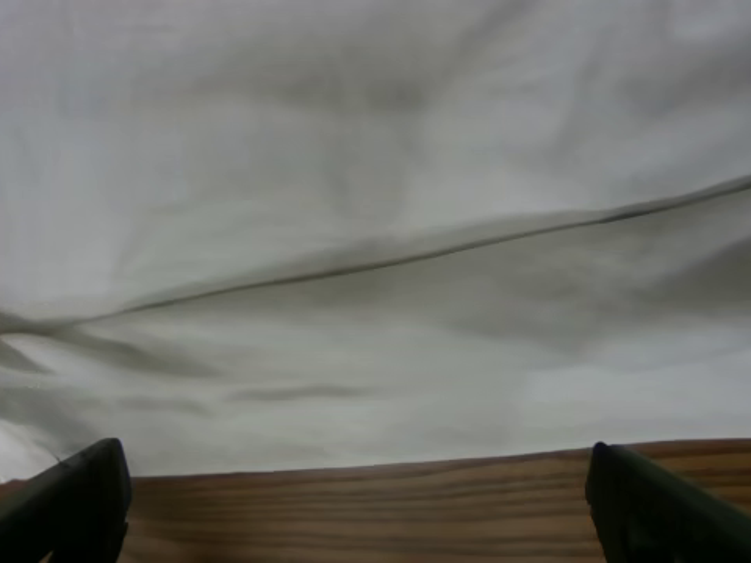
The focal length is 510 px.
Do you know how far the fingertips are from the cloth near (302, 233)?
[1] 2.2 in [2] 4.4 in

[2] 4.4 in

